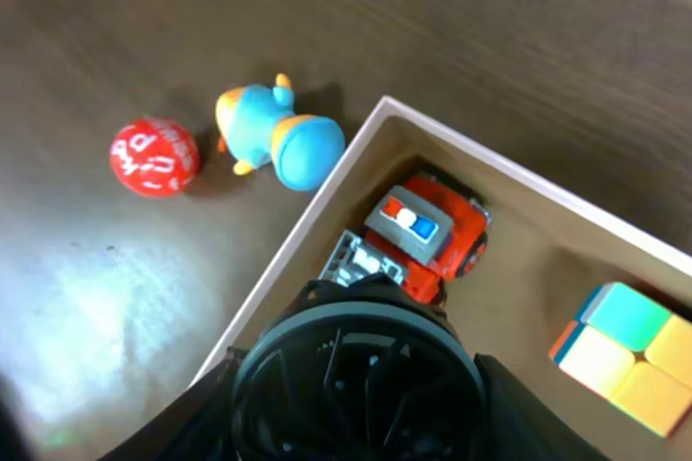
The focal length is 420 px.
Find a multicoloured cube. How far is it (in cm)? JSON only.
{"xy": [643, 357], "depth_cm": 18.6}
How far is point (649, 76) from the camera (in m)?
0.251
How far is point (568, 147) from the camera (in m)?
0.260
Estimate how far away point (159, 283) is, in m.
0.357
